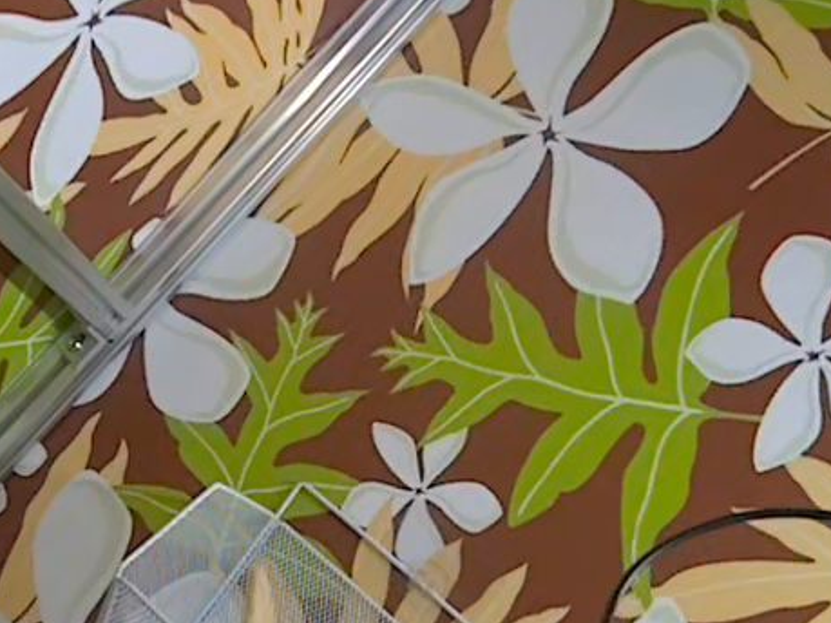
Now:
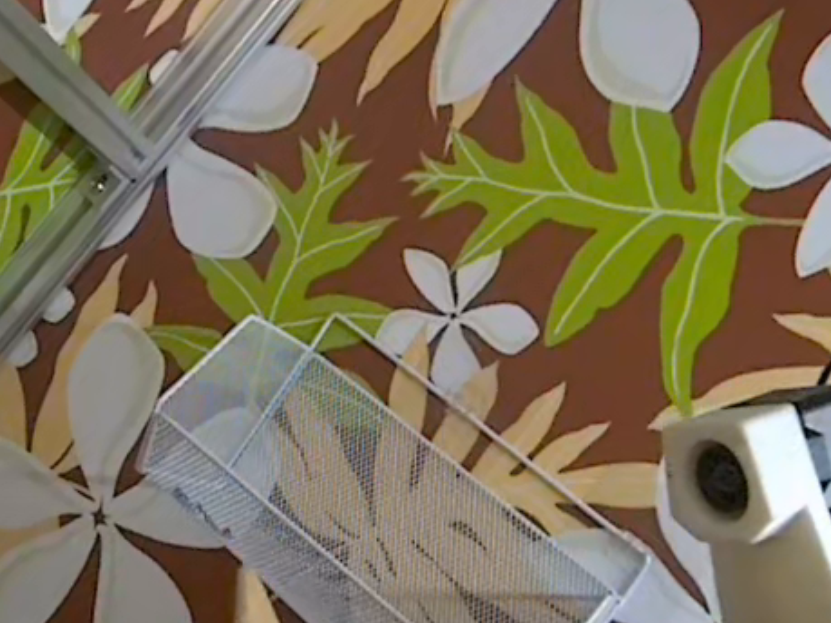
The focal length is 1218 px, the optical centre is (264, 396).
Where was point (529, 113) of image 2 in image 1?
[498, 297]
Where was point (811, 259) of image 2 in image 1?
[769, 455]
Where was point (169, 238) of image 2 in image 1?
[143, 399]
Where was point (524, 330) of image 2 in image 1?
[487, 509]
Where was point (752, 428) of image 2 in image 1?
moved
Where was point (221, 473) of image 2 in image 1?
out of view
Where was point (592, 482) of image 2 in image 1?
out of view
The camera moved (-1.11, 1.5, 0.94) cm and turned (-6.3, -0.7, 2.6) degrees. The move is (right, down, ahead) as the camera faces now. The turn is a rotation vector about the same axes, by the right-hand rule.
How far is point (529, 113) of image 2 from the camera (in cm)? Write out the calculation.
In image 1: (498, 297)
Lens distortion: small, but non-square pixels can throw off triangulation
Depth ≈ 80.5 cm
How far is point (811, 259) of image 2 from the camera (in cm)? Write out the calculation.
In image 1: (769, 455)
Lens distortion: small, but non-square pixels can throw off triangulation
Depth ≈ 73.2 cm
